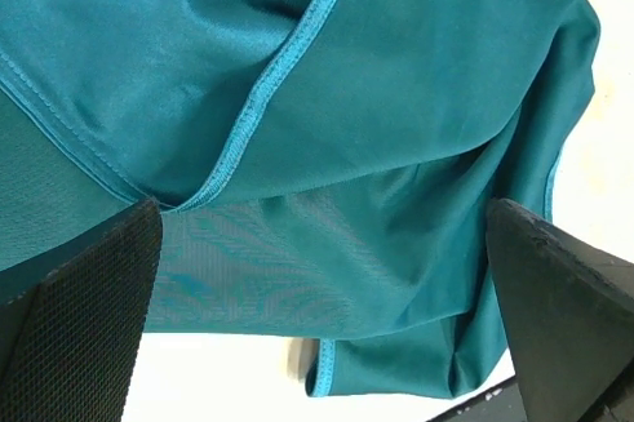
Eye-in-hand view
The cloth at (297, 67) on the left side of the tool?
yep
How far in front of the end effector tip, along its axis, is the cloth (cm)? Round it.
About 8 centimeters along the axis.
